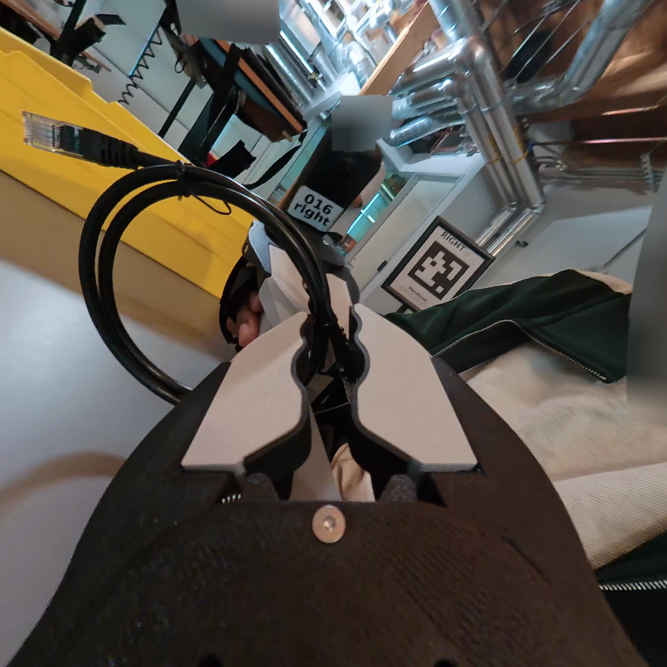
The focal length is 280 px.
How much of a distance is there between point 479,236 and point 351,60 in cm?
248.6

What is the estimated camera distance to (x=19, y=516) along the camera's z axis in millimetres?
105

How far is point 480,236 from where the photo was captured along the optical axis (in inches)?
125.54

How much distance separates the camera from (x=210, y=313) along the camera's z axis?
332 millimetres

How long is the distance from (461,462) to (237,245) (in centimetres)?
35.3

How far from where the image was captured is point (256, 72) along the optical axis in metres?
1.34

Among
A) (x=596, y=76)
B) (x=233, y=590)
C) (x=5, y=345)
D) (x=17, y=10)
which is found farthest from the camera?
(x=17, y=10)

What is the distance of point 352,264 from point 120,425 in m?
4.11

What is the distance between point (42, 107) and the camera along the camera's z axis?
24.5 cm

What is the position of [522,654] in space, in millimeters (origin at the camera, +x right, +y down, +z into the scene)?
(25, 43, 37)

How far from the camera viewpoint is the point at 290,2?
3.68 metres

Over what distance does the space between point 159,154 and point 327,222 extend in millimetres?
374

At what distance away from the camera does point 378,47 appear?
10.763ft

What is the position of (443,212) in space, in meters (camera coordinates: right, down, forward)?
(1.192, -1.305, 3.024)

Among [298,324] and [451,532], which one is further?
[298,324]

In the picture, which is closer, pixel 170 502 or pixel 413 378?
pixel 170 502

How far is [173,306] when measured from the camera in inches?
11.39
